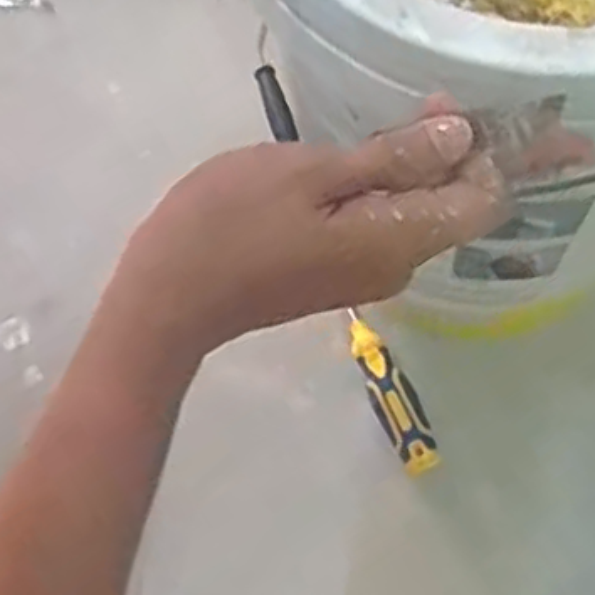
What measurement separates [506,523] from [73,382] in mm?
427

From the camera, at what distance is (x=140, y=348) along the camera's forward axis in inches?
13.23

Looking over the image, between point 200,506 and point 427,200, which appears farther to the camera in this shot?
point 200,506

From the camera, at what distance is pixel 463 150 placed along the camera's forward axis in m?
0.350

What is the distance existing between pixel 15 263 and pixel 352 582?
348 millimetres

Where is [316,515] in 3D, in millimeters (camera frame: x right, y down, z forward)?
(15, 156, 692)

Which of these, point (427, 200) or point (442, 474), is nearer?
point (427, 200)

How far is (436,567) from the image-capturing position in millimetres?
670

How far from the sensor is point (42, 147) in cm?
79.7

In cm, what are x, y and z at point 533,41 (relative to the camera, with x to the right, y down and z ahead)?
(9.2, -10.0, 36.4)

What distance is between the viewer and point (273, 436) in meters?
0.705

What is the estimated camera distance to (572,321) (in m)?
0.698

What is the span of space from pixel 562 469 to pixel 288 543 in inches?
8.03

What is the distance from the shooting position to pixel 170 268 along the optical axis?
0.332 metres

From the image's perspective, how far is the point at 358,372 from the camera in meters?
0.702

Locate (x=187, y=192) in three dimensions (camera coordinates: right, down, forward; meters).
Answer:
(-0.037, -0.036, 0.334)

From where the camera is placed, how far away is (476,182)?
0.357 m

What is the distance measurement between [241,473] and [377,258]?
1.286 ft

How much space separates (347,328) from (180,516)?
180 millimetres

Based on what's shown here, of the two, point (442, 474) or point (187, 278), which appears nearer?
point (187, 278)

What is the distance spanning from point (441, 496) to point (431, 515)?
0.59 inches
